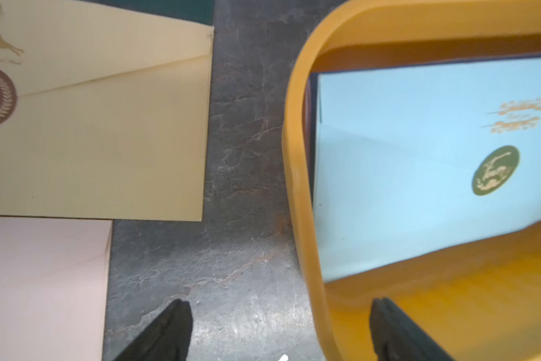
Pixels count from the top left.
Operator: If someone looked at this image through the back of the sheet, on which side of the light blue paper envelope at (411, 127) would they see the tan paper envelope at (73, 125), left or right?
Robot: Right.
Operator: Stitching this image onto the left end of a panorama, would the tan paper envelope at (73, 125) sit nearer the stitch line than the far edge?
Robot: No.
Operator: If someone wants to set a spoon beside the light blue paper envelope at (411, 127) on the same side as the gripper, which side, right or left, in the camera's view should they use?
Robot: Left.
